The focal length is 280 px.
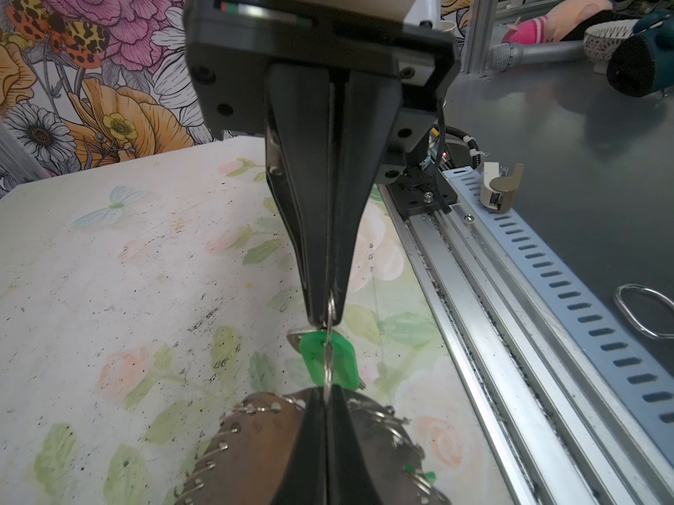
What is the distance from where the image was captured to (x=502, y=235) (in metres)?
0.301

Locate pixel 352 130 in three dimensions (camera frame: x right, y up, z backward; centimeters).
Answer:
(0.5, 3.8, -9.2)

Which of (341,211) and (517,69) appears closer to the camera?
(341,211)

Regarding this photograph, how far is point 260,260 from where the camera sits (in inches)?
12.71

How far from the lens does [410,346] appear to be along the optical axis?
0.236 meters

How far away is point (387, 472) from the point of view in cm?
9.4

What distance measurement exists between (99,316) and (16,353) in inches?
3.14

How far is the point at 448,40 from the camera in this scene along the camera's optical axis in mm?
107

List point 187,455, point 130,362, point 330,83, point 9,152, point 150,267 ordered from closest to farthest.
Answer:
point 330,83 → point 187,455 → point 130,362 → point 150,267 → point 9,152

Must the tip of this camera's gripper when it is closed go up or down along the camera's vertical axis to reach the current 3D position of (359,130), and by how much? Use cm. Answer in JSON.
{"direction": "up", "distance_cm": 8.6}

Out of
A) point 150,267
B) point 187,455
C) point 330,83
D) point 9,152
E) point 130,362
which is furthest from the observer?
point 9,152

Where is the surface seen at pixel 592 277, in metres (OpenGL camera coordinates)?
(0.221, -0.020, -0.257)

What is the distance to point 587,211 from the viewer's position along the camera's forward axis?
12.09 inches

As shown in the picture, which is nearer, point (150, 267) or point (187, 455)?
point (187, 455)

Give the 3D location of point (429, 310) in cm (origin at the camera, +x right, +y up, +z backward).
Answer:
(8.1, -4.7, -25.6)

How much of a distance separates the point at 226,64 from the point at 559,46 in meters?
0.734

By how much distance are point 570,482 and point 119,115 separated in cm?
83.5

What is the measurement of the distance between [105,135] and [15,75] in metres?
0.160

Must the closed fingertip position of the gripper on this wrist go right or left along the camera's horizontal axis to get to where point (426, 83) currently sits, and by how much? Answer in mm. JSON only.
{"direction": "right", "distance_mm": 41}

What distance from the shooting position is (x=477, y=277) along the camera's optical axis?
273 millimetres

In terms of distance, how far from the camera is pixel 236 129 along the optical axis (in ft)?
0.416

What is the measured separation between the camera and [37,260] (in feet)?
1.256

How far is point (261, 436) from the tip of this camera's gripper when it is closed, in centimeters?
2.6

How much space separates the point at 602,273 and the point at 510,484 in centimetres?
18.9

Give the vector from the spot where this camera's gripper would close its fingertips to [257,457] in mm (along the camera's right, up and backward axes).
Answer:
(-23, -18, -3)

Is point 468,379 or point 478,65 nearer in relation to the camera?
point 468,379

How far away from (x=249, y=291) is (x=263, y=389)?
9.9 centimetres
